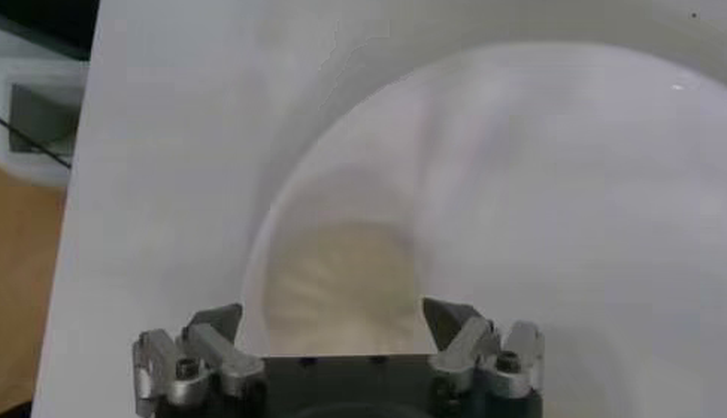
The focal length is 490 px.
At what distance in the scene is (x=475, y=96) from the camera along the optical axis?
0.867 ft

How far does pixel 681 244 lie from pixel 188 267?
0.27 m

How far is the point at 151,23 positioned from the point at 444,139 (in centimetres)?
19.3

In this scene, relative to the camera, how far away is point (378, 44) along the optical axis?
0.29 meters

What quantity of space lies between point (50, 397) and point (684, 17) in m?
0.43

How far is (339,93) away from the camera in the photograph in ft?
0.95

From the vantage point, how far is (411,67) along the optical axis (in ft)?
0.95

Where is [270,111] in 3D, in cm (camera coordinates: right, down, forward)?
(-5.5, -5.8, 28.8)

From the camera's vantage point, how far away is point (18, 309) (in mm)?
1049

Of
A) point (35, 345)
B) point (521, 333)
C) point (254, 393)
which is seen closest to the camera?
point (254, 393)

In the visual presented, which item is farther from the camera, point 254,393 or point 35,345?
point 35,345

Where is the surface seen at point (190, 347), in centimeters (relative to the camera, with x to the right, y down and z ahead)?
(-6.1, 4.9, 16.9)

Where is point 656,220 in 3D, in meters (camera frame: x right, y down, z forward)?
(0.154, 0.006, 0.273)

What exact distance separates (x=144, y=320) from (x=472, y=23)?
259 mm

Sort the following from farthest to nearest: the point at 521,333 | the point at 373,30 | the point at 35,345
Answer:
the point at 35,345 → the point at 373,30 → the point at 521,333

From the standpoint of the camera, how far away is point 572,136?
0.27m

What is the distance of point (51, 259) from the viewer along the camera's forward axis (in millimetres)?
1055

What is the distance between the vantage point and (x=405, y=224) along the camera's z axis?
27.2cm

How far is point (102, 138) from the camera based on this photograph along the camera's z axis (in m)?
0.29

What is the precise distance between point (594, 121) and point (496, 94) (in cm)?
5.4

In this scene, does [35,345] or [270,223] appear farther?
[35,345]

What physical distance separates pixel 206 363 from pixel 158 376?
16mm
